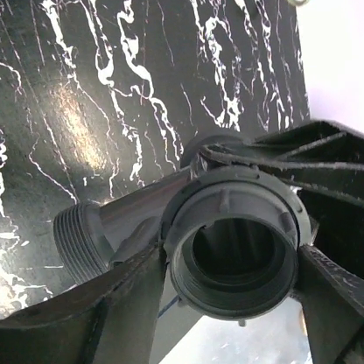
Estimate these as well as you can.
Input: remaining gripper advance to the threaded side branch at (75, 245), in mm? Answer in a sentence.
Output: Depth-wise, along the approach, the threaded side branch at (75, 245) lies in front of the fingers by 17mm.
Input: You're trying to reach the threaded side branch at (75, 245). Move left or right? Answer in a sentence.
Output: Horizontally, the threaded side branch at (75, 245) is offset from the gripper to the left.
